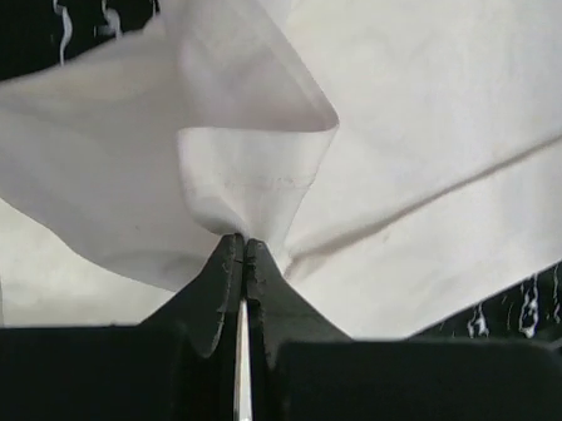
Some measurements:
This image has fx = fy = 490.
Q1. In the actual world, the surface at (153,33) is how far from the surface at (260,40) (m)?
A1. Around 0.132 metres.

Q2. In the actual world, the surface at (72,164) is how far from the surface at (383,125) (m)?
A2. Around 0.217 metres.

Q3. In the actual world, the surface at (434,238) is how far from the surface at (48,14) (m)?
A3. Around 0.319 metres.

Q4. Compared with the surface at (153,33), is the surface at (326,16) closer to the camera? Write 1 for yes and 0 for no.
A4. 0

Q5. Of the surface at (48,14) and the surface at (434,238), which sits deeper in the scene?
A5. The surface at (434,238).

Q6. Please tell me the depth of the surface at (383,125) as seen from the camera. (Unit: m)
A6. Around 0.356 metres.

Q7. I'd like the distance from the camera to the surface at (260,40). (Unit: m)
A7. Around 0.171 metres.

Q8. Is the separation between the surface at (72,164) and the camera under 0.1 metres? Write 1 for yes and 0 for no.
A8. 0

